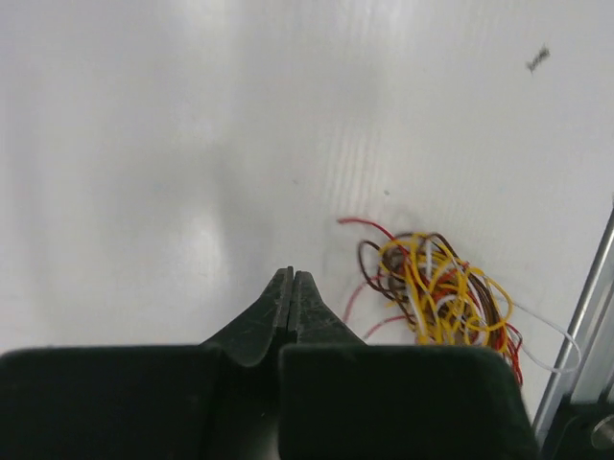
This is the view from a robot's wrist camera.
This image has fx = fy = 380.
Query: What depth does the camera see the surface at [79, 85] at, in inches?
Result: I'd estimate 6.0 inches.
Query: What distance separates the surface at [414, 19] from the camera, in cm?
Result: It's 16.3 centimetres away.
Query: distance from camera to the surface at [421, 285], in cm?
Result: The depth is 18.6 centimetres.
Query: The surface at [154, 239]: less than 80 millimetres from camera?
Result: No
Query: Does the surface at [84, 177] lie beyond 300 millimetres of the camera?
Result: No
